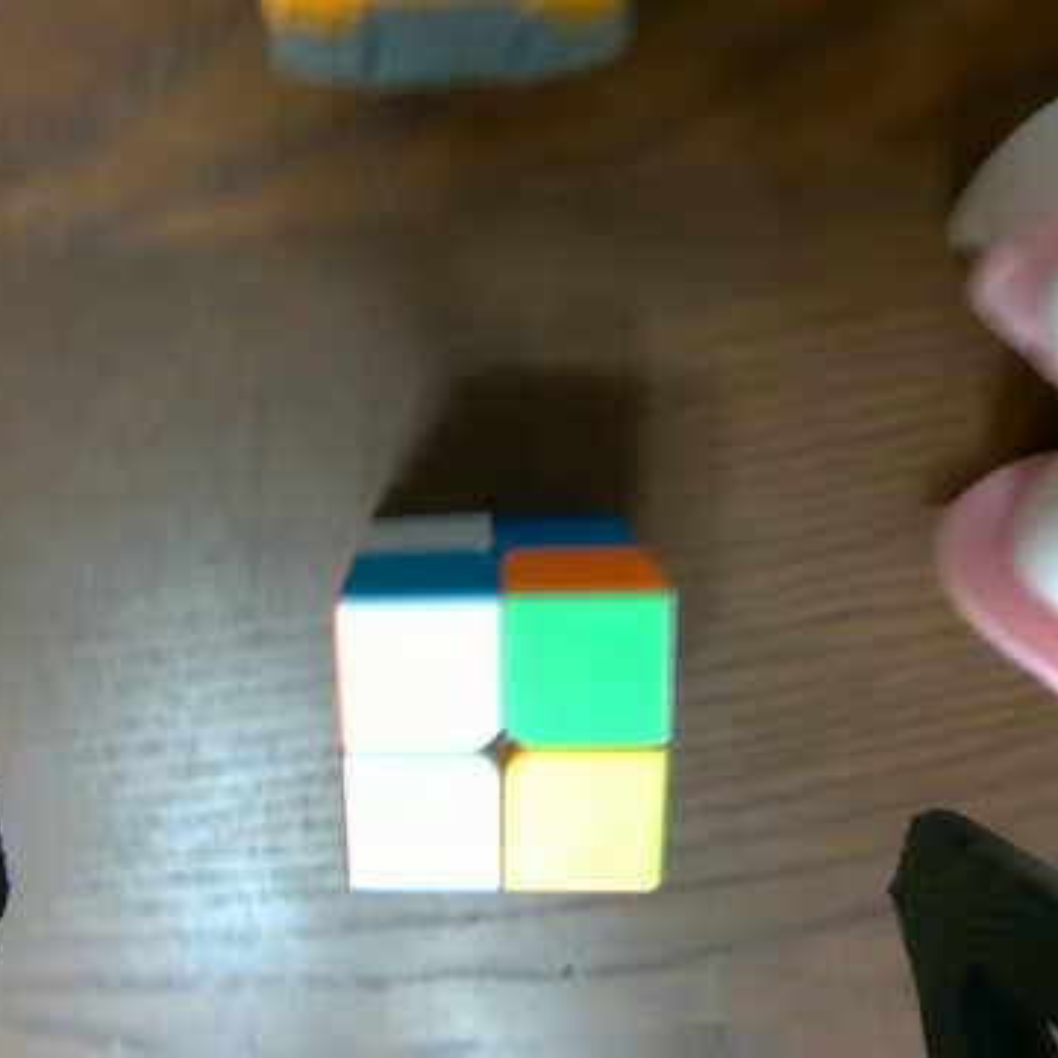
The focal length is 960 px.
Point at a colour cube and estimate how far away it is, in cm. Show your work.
Location: (504, 612)
Opposite edges: (339, 702), (671, 702)
Apparent span = 671 - 339 = 332 px
Real span ≈ 4.9 cm
Depth = focal length × real span / apparent span = 960 × 4.9 / 332 = 14.2 cm
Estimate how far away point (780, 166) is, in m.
0.17
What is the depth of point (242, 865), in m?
0.21
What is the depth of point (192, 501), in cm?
19.0
